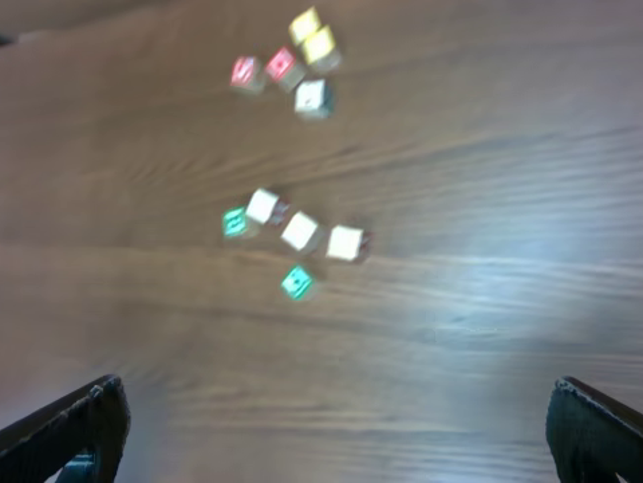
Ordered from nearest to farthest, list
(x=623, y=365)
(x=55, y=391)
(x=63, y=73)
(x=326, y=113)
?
(x=623, y=365) → (x=326, y=113) → (x=55, y=391) → (x=63, y=73)

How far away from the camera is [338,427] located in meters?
0.461

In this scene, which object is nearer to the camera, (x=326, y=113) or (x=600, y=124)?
(x=600, y=124)

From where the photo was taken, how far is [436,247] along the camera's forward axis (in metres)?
0.437

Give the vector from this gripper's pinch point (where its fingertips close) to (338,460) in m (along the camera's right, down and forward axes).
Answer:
(0.015, 0.196, 0.362)

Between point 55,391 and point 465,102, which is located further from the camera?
point 55,391

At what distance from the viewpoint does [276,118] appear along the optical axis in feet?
1.770

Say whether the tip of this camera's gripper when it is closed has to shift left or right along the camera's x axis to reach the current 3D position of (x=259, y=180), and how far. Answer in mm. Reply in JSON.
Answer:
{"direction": "left", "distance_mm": 79}

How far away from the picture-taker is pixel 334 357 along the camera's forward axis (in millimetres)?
471

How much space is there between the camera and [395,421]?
43.5cm

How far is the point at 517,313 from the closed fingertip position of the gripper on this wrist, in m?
0.353

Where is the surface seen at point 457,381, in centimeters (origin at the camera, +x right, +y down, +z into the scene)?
(13.1, 13.5, 41.4)

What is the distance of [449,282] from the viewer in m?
0.427

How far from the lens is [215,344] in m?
0.541

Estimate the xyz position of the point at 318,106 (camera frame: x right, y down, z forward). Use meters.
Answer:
(-0.003, -0.149, 0.481)

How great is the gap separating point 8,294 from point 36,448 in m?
0.818

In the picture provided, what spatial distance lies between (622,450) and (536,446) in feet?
1.217

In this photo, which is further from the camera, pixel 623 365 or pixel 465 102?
pixel 465 102

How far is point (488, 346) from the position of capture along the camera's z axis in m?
0.405

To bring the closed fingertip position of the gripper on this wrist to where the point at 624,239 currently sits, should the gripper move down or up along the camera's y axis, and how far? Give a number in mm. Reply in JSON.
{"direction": "up", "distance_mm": 36}

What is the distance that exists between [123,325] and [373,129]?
430mm

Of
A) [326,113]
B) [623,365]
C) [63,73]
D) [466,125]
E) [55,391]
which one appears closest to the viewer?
[623,365]

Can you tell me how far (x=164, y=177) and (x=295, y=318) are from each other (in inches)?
11.11

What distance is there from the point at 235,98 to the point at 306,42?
129mm

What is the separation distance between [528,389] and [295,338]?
0.798 ft

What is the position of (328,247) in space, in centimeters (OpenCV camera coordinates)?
(0.8, 0.6, 45.6)

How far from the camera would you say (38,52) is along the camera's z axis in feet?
2.555
